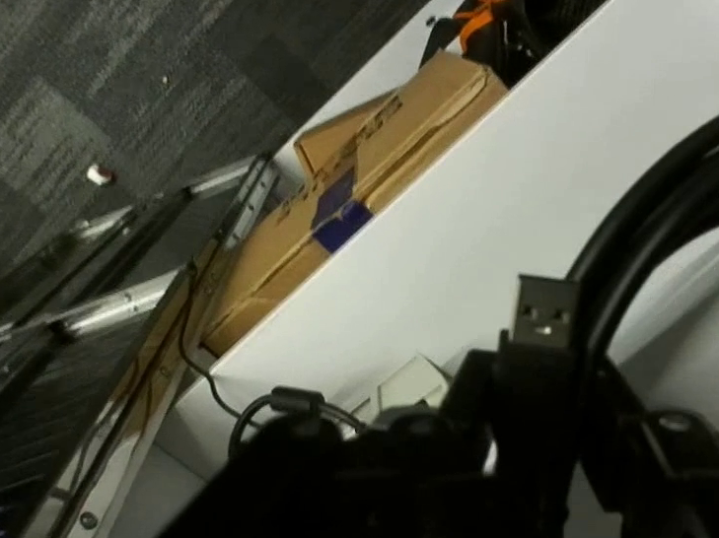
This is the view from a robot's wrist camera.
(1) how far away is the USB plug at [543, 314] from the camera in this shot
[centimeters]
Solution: Roughly 15.7 cm.
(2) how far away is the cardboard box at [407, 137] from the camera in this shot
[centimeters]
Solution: Roughly 58.1 cm.
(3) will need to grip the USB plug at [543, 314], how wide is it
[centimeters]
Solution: Looks like 1.3 cm.
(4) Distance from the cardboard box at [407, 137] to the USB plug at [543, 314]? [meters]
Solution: My estimate is 0.456 m.
